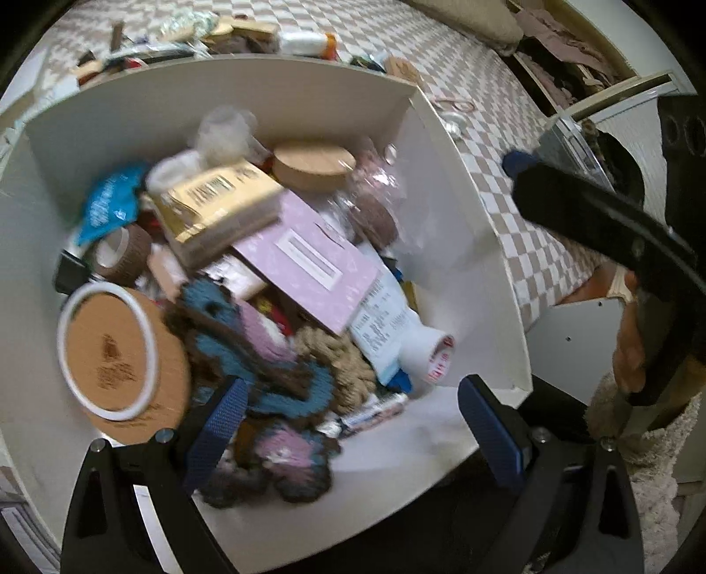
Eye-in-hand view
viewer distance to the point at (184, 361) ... 12.9 cm
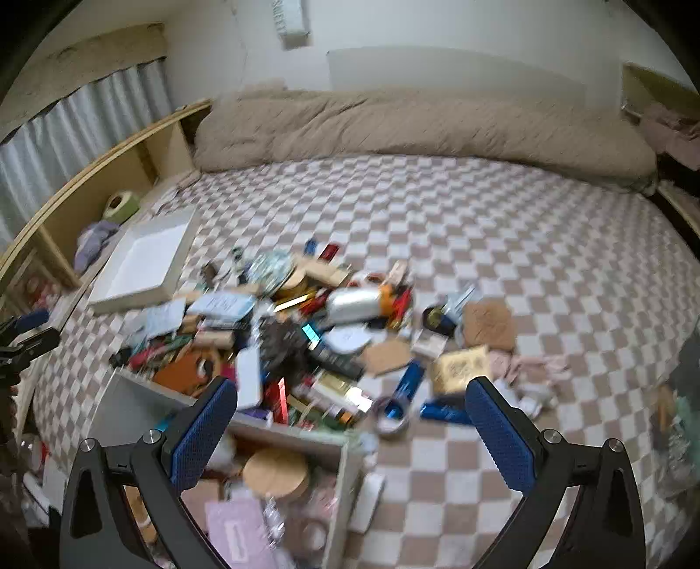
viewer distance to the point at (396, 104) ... 75.8 cm
